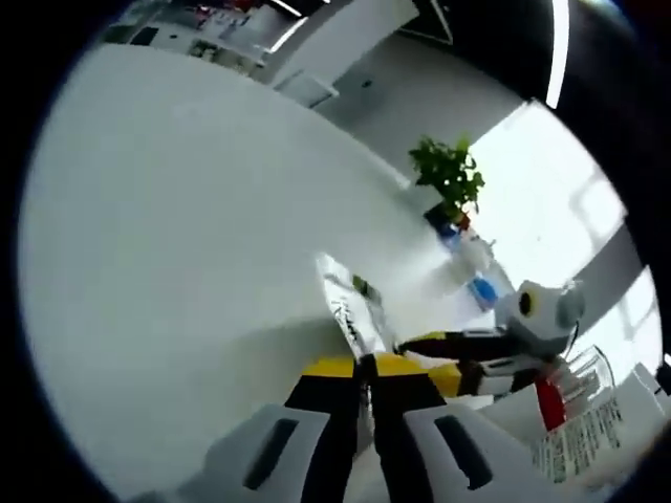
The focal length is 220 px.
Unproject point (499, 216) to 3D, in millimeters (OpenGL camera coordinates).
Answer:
(1349, 399, -1781)

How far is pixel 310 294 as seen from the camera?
189 millimetres

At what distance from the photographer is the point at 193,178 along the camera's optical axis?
0.518 feet

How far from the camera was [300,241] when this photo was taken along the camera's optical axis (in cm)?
22.4

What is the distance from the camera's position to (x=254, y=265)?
162mm

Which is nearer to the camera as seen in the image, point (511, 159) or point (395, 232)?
point (395, 232)

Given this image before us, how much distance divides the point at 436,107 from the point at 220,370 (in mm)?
2679

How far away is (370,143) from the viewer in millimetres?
2365

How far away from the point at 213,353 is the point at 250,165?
0.746ft

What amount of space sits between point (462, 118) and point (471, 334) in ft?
8.025

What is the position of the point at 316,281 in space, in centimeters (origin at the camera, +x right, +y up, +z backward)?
(-3.9, -2.1, -20.5)

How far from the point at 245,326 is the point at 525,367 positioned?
9.32 inches

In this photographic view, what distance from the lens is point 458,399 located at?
0.797 feet

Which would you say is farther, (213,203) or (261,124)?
(261,124)

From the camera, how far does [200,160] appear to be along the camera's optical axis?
17.6cm

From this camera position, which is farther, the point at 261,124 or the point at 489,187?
the point at 489,187

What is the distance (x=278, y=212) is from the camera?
226 mm
